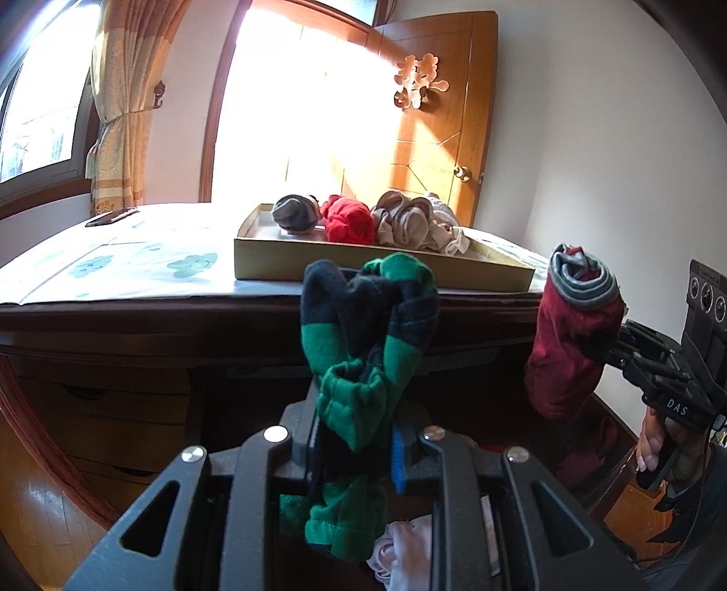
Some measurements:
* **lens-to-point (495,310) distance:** 223 millimeters
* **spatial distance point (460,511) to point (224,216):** 485 millimeters
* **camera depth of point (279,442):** 80 millimeters
